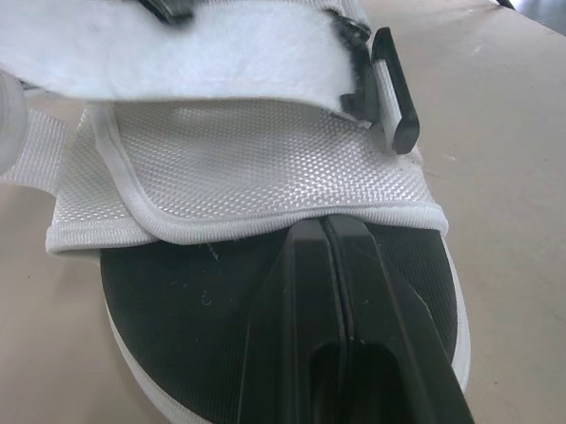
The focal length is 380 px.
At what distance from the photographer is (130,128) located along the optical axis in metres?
0.114

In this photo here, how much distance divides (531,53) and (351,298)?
0.669 ft

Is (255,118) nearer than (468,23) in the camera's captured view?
Yes

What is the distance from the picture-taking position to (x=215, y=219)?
0.316 feet

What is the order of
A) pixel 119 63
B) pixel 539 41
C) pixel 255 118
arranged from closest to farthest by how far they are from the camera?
1. pixel 119 63
2. pixel 255 118
3. pixel 539 41

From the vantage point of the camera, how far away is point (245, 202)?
0.318 feet

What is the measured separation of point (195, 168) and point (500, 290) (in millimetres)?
93

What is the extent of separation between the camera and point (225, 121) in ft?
0.364

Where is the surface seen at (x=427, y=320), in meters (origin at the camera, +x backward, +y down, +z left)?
(-0.061, 0.018, -0.024)

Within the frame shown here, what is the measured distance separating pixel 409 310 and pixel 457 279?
2.06 inches

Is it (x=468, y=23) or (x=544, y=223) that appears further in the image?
(x=468, y=23)

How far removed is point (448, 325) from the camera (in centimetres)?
9.7

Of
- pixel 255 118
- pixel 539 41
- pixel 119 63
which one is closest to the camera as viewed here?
pixel 119 63

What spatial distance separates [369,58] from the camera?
100mm

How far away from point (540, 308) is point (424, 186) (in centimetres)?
4.7

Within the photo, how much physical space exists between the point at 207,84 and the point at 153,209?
3.8 centimetres

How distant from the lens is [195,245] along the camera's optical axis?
100 millimetres

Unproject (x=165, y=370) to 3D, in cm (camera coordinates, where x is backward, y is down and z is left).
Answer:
(-9.1, 3.8, 2.8)

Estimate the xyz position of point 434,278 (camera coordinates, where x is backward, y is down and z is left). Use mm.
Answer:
(-99, 18, -41)

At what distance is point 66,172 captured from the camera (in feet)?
0.377

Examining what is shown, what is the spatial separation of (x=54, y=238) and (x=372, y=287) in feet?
0.294

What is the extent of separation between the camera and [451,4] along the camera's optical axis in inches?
9.77
